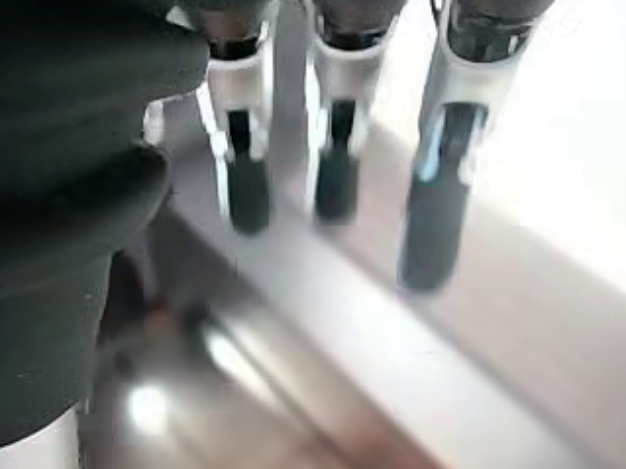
does point <53, 140> exceed 100 millimetres in distance from the camera
[a] No
[b] Yes
a

Is point <52, 444> nearer than 40 millimetres to the camera or not?
[a] No
[b] Yes
a

Is point <89, 299> nearer than 100 millimetres to the camera or not?
[a] Yes
[b] No
a

Estimate the distance between the camera and point <252, 36>.
[a] 129 millimetres
[b] 73 millimetres
[c] 41 millimetres
[d] 229 millimetres
a

Say the depth of point <175, 69>.
[a] 315 millimetres
[b] 67 millimetres
[c] 146 millimetres
[d] 680 millimetres
b

